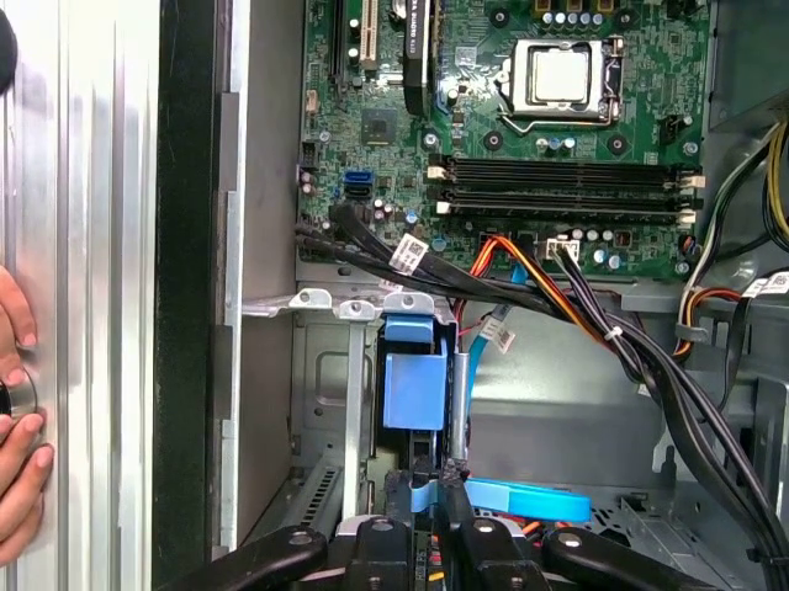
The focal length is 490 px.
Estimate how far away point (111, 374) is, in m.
0.344
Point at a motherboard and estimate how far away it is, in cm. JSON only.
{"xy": [535, 122], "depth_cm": 29.6}
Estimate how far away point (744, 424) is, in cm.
30.3
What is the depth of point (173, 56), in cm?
15.1
